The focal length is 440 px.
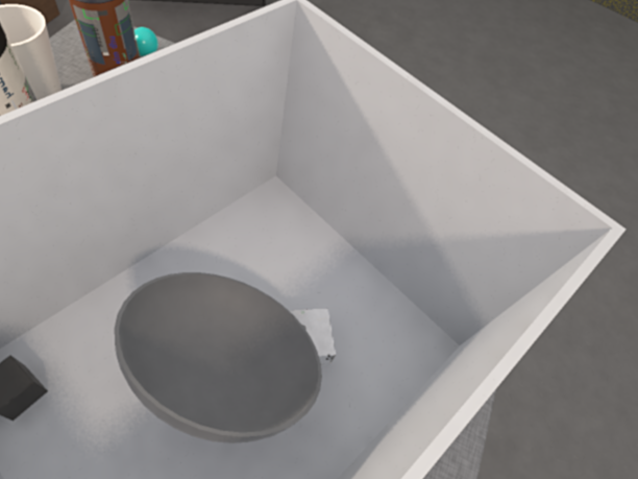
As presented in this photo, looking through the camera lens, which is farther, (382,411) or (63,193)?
(382,411)

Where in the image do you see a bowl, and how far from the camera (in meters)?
(216, 357), 0.367 meters

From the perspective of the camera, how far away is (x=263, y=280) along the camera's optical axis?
18.49 inches

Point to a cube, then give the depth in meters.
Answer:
(9, 388), 0.340 meters

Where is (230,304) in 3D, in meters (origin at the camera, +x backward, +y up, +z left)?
(-0.400, -0.059, 0.081)

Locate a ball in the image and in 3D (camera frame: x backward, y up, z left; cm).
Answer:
(146, 41), at (-60.8, 27.2, 23.8)

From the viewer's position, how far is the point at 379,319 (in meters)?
0.47

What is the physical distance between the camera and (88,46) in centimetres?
54.3

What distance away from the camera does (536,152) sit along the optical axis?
173.6cm

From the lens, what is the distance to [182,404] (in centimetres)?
31.4

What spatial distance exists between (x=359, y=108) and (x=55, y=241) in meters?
0.28

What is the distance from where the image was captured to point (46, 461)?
34.5 cm

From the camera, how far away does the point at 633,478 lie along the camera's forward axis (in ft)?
3.71

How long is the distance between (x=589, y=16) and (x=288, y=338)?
2676 millimetres

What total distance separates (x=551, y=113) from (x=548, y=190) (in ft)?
5.99

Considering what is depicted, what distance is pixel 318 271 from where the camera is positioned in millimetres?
486

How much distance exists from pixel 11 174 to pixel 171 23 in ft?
5.92

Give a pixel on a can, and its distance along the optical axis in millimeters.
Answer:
(102, 19), 512 millimeters

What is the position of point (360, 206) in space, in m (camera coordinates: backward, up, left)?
(-0.460, 0.034, -0.041)
